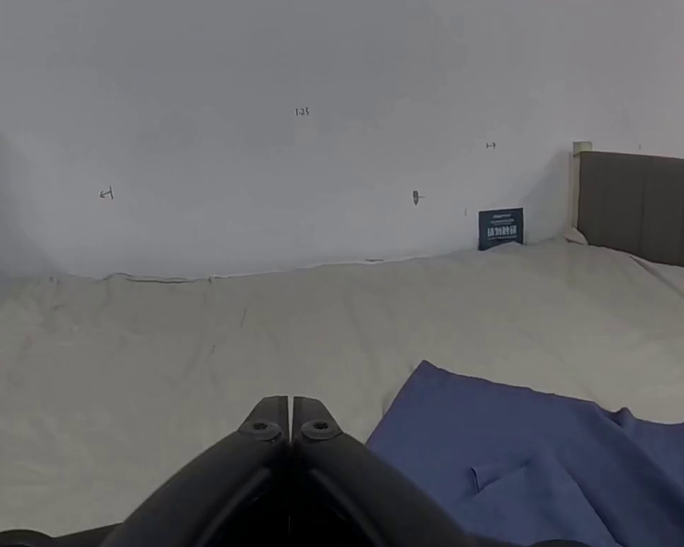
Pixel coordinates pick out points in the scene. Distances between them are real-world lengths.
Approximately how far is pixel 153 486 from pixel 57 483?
12.3 cm

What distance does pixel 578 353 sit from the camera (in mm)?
605

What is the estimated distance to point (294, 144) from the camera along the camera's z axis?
1.138 meters

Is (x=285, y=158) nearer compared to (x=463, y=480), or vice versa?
(x=463, y=480)

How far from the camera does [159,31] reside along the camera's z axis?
0.968 metres

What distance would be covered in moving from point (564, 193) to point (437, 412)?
3.770ft

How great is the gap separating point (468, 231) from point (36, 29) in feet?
5.294

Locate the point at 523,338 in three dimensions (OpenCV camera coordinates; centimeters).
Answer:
(32.6, 12.3, 67.7)

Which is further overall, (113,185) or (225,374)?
(113,185)

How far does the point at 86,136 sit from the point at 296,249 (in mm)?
765

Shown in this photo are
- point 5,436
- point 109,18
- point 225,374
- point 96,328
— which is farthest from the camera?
point 109,18

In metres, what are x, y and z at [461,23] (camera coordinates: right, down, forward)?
(0.408, -0.784, 1.087)

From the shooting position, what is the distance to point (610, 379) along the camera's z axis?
0.523m

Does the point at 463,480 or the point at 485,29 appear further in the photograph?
the point at 485,29

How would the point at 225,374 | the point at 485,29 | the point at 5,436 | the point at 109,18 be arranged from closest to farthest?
the point at 5,436 → the point at 225,374 → the point at 109,18 → the point at 485,29

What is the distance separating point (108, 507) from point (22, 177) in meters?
1.217

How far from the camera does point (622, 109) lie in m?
1.248

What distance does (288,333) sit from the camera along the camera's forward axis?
75.1 cm

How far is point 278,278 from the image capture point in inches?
42.49

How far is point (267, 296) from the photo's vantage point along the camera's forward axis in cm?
94.7

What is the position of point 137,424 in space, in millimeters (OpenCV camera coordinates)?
(-270, 213, 476)

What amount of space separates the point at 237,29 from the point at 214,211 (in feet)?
1.853

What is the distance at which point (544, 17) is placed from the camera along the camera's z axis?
1110 millimetres
